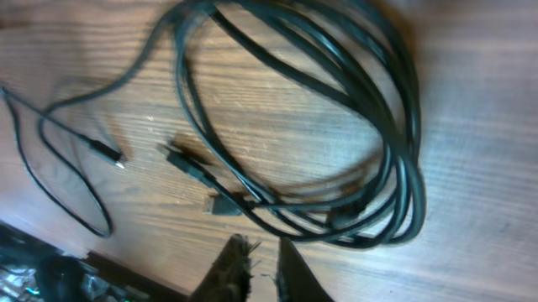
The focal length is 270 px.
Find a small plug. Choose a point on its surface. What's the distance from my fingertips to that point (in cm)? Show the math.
Where the fingertips would meet: pixel (266, 249), depth ≈ 9.5 cm
Small plug: pixel (111, 155), depth ≈ 23.0 cm
Forward = object depth − fingertip depth = 23.0 − 9.5 = 13.5 cm
Right of the fingertips ≈ -13.1 cm
Down from the fingertips ≈ -3.0 cm
Total distance = √(forward² + right² + down²) = √(13.5² + (-13.1)² + (-3.0)²) = 19.0 cm
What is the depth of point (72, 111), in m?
0.227
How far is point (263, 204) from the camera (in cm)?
18.3
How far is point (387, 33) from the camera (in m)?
0.097
